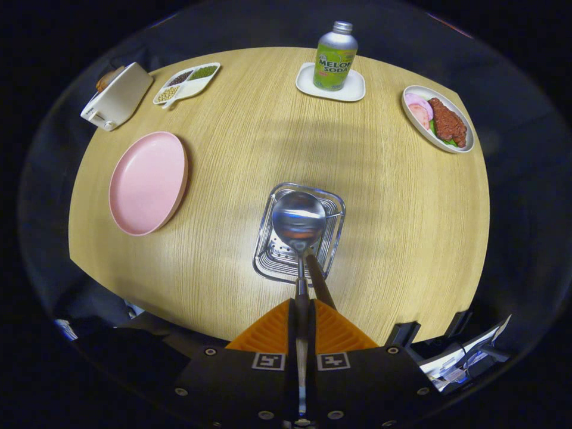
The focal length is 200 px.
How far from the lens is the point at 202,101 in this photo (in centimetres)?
31.4

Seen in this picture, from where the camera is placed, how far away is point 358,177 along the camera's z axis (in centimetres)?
27.8

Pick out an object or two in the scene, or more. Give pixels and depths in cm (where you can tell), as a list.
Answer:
- pink plate [148, 182]: 29.3 cm
- white box [117, 96]
- green soda bottle [335, 56]
- square wire cutlery holder [273, 263]
- shiny metal spoon [298, 219]: 15.1 cm

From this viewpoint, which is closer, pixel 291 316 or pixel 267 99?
pixel 291 316

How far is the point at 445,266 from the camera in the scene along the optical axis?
0.823 ft

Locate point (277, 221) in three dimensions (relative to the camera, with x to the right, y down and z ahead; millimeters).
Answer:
(-7, 7, 155)

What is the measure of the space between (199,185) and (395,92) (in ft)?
1.473

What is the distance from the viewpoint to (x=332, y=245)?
10.63 inches

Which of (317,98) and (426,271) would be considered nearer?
(426,271)

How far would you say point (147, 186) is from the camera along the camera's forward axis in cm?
29.3

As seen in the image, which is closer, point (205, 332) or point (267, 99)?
point (205, 332)

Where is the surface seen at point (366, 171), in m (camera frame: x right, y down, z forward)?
(0.124, -0.078, 0.278)

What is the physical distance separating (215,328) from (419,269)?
36.7 centimetres

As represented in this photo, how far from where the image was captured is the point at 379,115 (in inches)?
11.34

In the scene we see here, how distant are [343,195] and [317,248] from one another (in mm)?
95

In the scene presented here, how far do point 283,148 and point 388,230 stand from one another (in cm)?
21.7

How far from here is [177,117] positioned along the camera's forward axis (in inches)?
12.35

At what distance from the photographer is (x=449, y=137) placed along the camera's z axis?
249 mm
